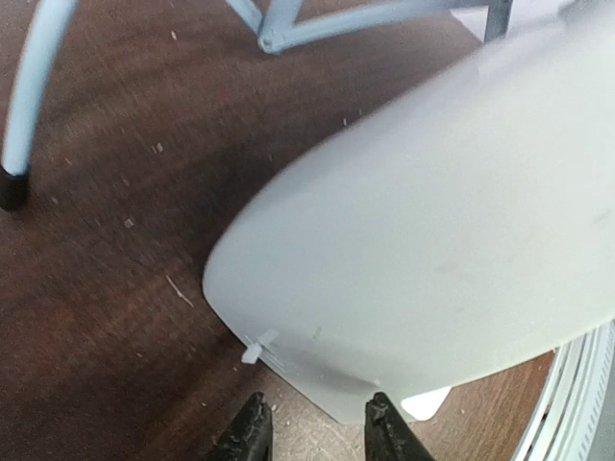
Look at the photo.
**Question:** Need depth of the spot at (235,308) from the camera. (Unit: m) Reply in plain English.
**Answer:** In camera coordinates, the spot at (235,308) has a depth of 0.131m.

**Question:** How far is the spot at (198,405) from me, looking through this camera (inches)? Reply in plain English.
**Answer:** The camera is separated from the spot at (198,405) by 5.0in.

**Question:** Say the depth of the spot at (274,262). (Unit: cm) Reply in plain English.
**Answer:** The z-distance from the camera to the spot at (274,262) is 10.3cm.

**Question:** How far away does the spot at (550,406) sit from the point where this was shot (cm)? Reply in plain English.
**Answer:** From where the picture was taken, the spot at (550,406) is about 20.5cm away.

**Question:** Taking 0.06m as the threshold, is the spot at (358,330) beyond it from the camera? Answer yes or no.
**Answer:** yes

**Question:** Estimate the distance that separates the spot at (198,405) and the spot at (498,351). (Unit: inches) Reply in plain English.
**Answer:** A straight line from the spot at (198,405) to the spot at (498,351) would be 4.8in long.

